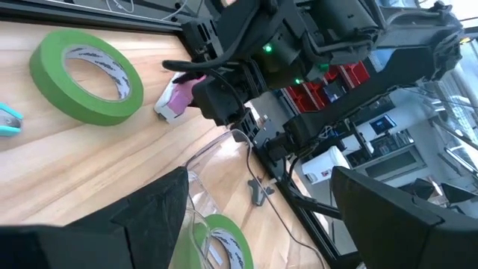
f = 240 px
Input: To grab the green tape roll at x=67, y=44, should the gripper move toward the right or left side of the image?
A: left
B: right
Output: A
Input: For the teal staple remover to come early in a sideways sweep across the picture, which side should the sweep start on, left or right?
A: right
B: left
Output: B
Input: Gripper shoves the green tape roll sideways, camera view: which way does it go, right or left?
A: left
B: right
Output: A
